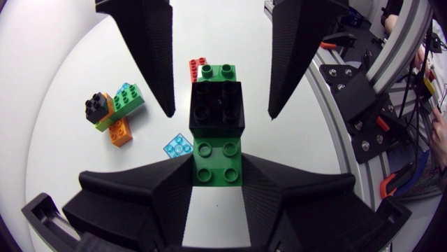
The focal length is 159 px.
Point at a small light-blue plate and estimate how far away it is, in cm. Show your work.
Pixel: (178, 147)
Edges: (169, 156), (188, 140)
Apparent size = sqrt((188 - 169)**2 + (156 - 140)**2) = 25 px
Actual size ~ 3.0 cm
Depth = focal length * actual size / apparent size = 159 * 3.0 / 25 = 19.1 cm
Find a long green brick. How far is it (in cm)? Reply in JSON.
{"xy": [217, 166], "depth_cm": 10.1}
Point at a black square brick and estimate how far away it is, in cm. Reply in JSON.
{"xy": [217, 107], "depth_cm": 9.8}
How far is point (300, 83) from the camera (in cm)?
24.0
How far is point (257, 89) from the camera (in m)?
0.242
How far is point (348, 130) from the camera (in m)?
0.150
